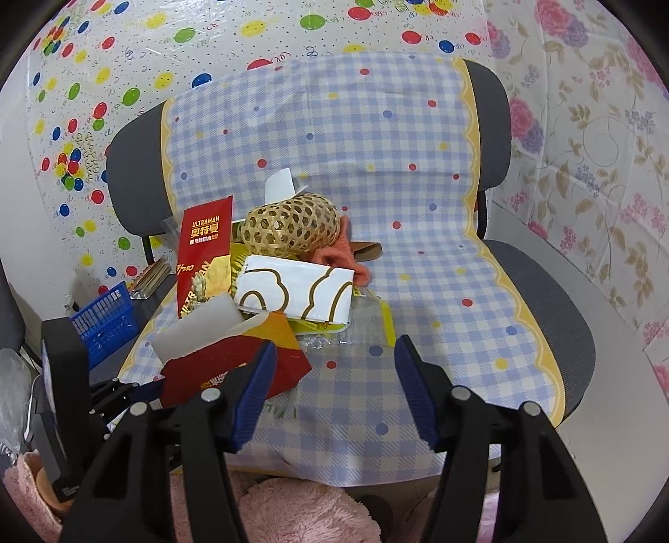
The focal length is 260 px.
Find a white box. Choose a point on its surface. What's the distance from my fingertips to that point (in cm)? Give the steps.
Where the fingertips would meet: at (336, 352), depth: about 12.9 cm
White box: at (293, 294), depth: about 26.0 cm
Ahead = object depth - fingertip depth = 26.0 - 12.9 = 13.1 cm
Right of the fingertips: about -4.3 cm
Down from the fingertips: about -2.4 cm
Total distance = sqrt(ahead^2 + right^2 + down^2) = sqrt(13.1^2 + (-4.3)^2 + (-2.4)^2) = 14.0 cm
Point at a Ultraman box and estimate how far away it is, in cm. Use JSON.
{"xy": [205, 250], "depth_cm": 27.7}
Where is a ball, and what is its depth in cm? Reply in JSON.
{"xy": [291, 225], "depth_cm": 32.0}
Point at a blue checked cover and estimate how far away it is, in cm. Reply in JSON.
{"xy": [439, 271], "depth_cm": 36.7}
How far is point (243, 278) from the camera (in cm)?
26.7
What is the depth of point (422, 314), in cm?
30.3
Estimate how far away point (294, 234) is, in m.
0.322
